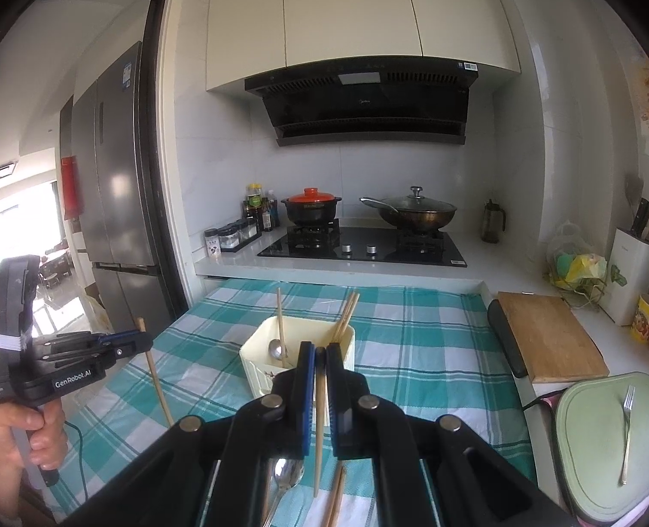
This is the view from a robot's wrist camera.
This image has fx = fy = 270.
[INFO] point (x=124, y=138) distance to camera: 0.773 metres
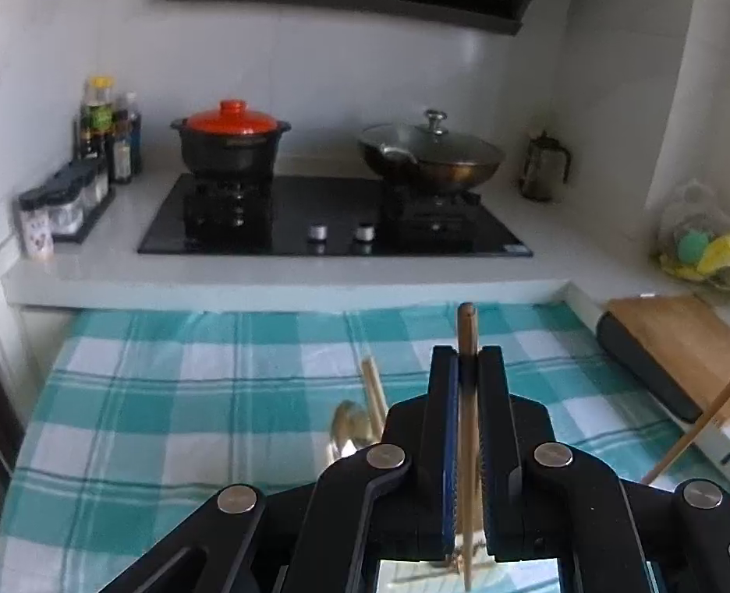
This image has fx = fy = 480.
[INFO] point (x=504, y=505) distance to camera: 0.071 metres
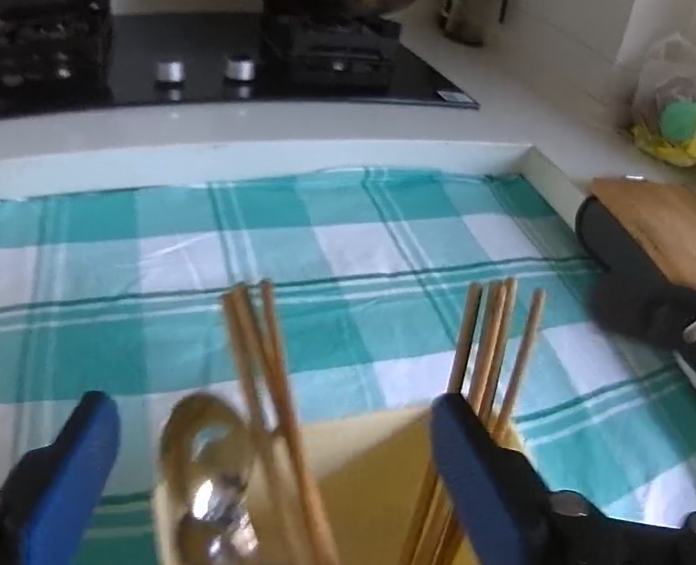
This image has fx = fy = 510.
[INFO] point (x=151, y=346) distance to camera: 0.364 metres
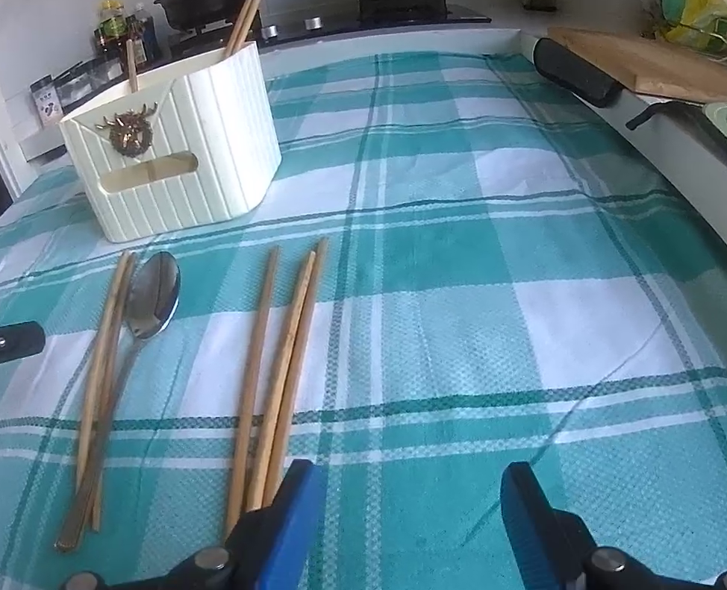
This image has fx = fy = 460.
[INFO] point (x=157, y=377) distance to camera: 0.235 metres
